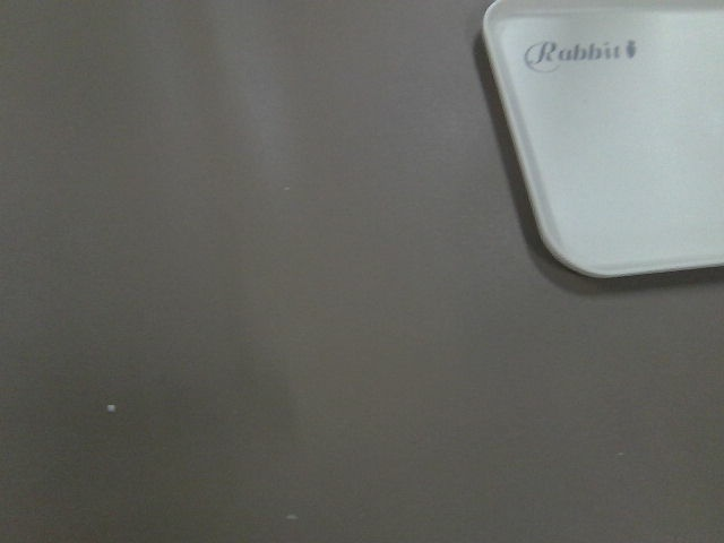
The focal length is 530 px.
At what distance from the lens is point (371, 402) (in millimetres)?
279

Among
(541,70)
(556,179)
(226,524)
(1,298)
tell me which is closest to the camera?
(226,524)

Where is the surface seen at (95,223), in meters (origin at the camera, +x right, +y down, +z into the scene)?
(-0.156, -0.030, 0.307)

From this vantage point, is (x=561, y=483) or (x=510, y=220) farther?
(x=510, y=220)

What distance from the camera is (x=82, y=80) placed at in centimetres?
34.2

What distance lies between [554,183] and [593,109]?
0.069 m

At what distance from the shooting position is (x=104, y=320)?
28.7cm

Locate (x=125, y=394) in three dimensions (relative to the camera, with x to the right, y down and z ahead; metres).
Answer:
(-0.124, 0.062, 0.274)

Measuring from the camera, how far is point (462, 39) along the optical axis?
37.4 centimetres

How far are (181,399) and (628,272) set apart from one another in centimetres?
26.0

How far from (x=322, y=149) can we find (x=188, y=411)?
0.572ft

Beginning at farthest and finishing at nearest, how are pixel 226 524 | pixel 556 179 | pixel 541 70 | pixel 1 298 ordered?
1. pixel 541 70
2. pixel 556 179
3. pixel 1 298
4. pixel 226 524

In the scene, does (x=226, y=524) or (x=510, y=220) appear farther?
(x=510, y=220)

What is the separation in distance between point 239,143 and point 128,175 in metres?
0.069

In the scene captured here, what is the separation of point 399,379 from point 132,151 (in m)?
0.214

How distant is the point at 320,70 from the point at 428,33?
84 millimetres

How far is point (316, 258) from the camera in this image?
30.7cm

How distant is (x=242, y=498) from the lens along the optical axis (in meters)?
0.259

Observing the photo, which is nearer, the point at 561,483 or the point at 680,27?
the point at 561,483

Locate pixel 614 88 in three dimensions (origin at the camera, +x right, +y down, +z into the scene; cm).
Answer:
(17.5, -12.9, 36.4)

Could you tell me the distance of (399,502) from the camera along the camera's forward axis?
10.35 inches

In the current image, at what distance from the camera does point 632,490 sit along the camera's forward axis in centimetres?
27.1

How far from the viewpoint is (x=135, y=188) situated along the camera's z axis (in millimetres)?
316
